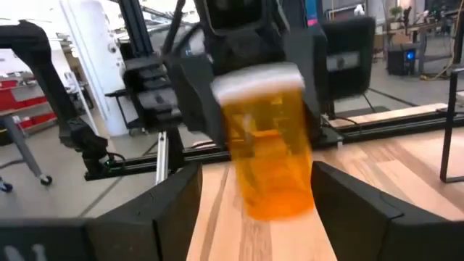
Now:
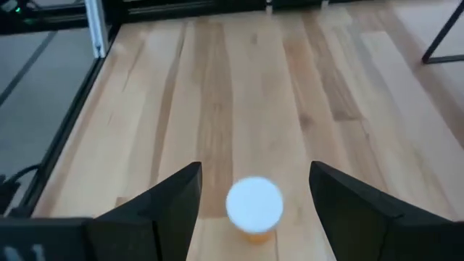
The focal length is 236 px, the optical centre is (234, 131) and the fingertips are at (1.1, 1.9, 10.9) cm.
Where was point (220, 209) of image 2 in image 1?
out of view
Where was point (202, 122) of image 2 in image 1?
[243, 242]
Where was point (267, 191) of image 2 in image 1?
out of view
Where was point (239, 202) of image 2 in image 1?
out of view
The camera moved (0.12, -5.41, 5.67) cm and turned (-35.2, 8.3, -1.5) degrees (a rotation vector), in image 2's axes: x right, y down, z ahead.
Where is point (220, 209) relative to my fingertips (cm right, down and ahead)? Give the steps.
Match in image 1: out of view, so can't triangulate
Depth by eye ≈ 25.1 cm
Right of the camera = (x − centre x) × depth ÷ focal length = (220 − 234) × 25.1 ÷ 236 = -1.5 cm
Down from the camera = (y − centre y) × depth ÷ focal length = (209 − 131) × 25.1 ÷ 236 = 8.3 cm
Offset = (right, down, depth) − fingertips = (-1.5, 8.3, 25.1) − (1.1, 1.9, 10.9) = (-2.6, 6.4, 14.2) cm
Would the fingertips close on that exact spot? no
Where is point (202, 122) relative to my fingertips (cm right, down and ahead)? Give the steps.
Match in image 1: (243, 242)
Lens distortion: small
Corrected for the turn = (243, 242) rotated by (35.2, -8.3, 1.5) degrees = (207, 89)
Parallax in y = 89 − 122 = -33 px
Pixels from centre = 89 − 131 = -42 px
Depth = (focal length × move down − pixels from centre × move ahead) ÷ parallax = (236 × (-5.41) − (-42) × 5.67) ÷ (-33) = (-1276.76 − (-238.14)) ÷ (-33) = -1038.62 ÷ (-33) = 31.5 cm
Right of the camera = (x − centre x) × depth ÷ focal length = (202 − 234) × 31.5 ÷ 236 = -4.3 cm
Down from the camera = (y − centre y) × depth ÷ focal length = (122 − 131) × 31.5 ÷ 236 = -1.2 cm
Offset = (right, down, depth) − fingertips = (-4.3, -1.2, 31.5) − (1.1, 1.9, 10.9) = (-5.4, -3.1, 20.6) cm
Would the fingertips close on that exact spot? no
